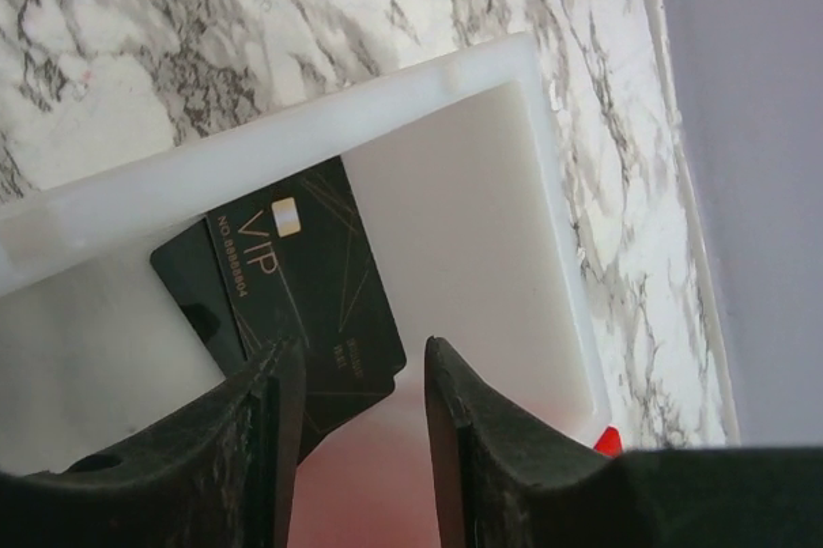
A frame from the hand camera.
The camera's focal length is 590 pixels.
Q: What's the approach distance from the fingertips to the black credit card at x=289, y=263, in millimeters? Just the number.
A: 44
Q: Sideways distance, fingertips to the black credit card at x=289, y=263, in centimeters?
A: 2.5 to the left
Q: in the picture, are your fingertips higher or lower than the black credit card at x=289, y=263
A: lower
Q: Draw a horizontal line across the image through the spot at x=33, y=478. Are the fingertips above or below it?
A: above
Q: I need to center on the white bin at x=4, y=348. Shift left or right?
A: left
